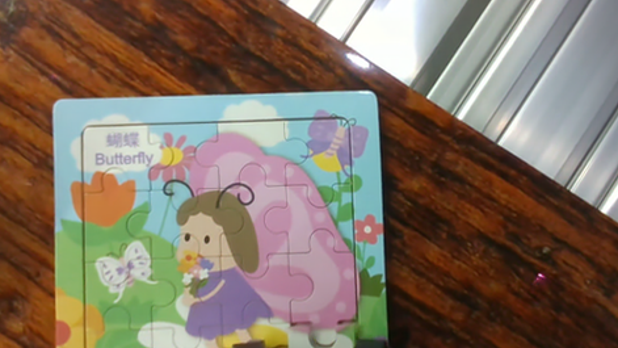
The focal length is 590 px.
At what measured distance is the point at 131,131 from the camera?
274 millimetres

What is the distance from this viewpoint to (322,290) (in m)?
0.27

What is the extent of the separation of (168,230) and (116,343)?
55 millimetres

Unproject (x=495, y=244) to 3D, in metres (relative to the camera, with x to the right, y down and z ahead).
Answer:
(0.087, 0.033, 0.275)

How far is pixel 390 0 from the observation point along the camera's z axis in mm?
287

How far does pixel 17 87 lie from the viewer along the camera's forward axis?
28.0 cm

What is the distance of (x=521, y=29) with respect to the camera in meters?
0.29

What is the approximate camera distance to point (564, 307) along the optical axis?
0.893 ft

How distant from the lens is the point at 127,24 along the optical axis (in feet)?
0.93

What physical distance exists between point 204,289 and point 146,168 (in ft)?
0.20

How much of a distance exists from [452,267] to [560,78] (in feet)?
0.34

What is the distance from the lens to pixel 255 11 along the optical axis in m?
0.28

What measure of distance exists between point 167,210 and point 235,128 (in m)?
0.05

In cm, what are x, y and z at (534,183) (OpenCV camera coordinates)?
(10.6, 0.4, 27.6)

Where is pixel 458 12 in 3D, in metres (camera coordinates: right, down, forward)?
(0.072, -0.078, 0.286)

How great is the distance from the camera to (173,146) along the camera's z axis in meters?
0.27

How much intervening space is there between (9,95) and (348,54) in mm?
159

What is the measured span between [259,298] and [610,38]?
0.21 metres
